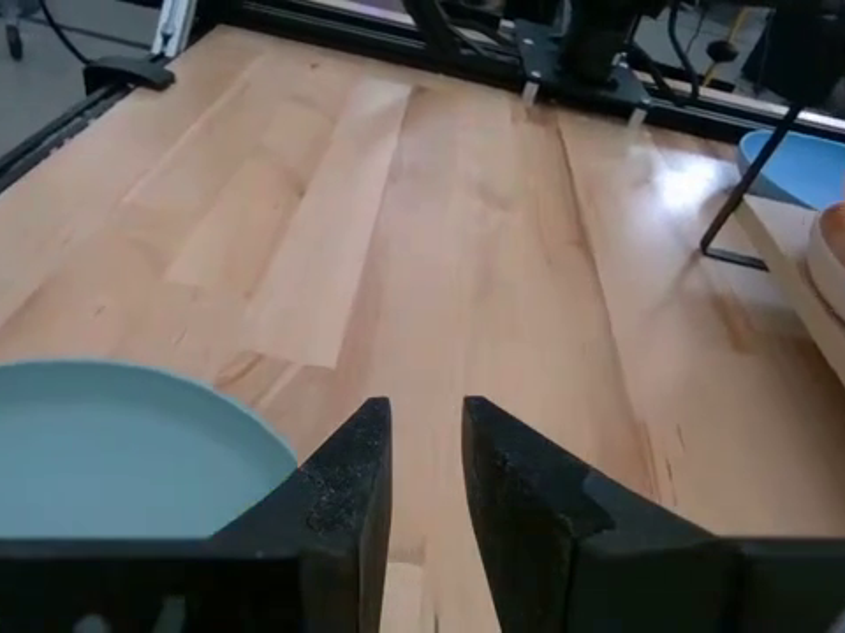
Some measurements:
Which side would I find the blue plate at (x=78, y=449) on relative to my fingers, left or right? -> left
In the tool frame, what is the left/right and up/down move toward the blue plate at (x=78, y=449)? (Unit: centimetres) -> 11.6 cm left, 5.7 cm down
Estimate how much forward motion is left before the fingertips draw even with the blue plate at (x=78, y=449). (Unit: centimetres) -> 7.6 cm
